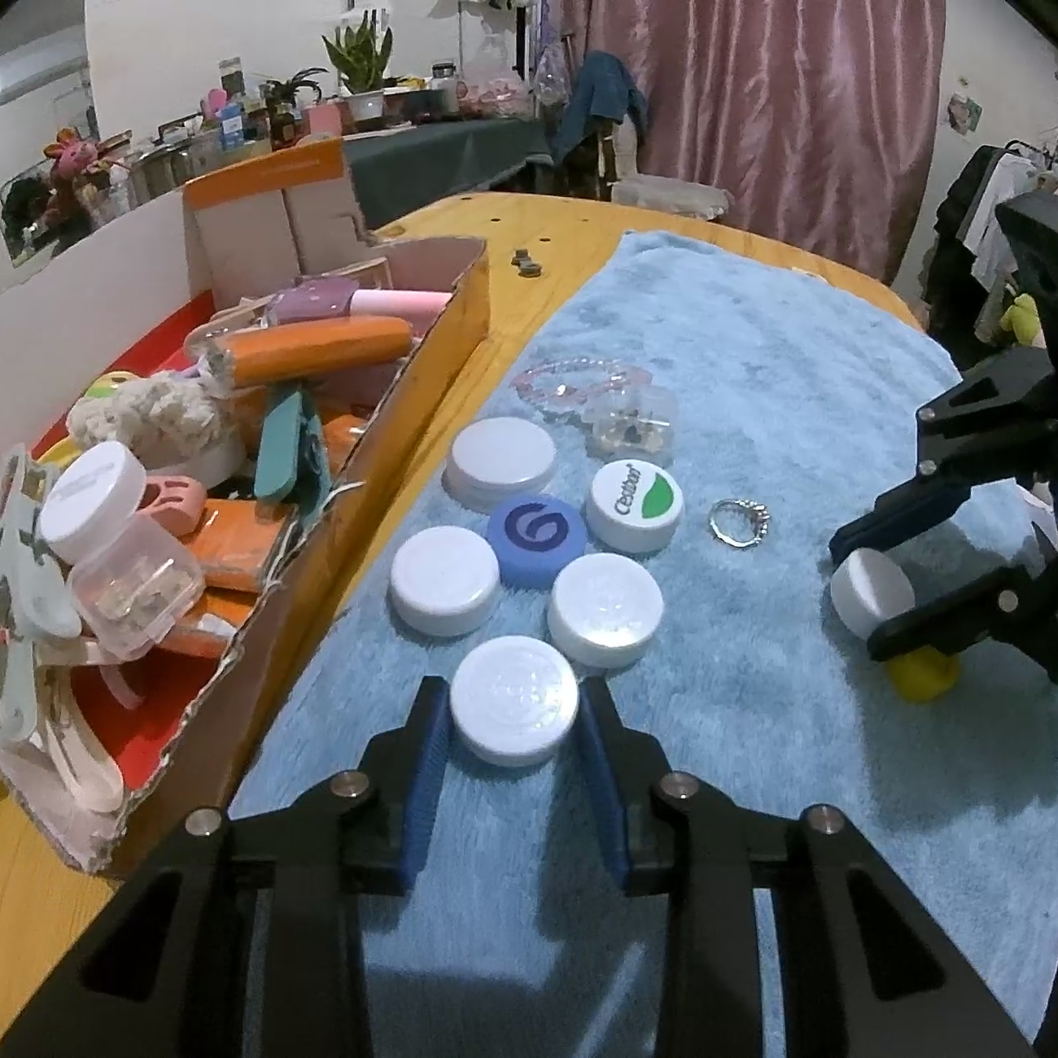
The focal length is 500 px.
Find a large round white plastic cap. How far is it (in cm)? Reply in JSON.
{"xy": [513, 692], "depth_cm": 11.3}
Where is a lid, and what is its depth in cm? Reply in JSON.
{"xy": [608, 608], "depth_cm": 13.1}
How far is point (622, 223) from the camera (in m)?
0.395
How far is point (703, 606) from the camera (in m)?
0.145
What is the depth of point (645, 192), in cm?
150.2
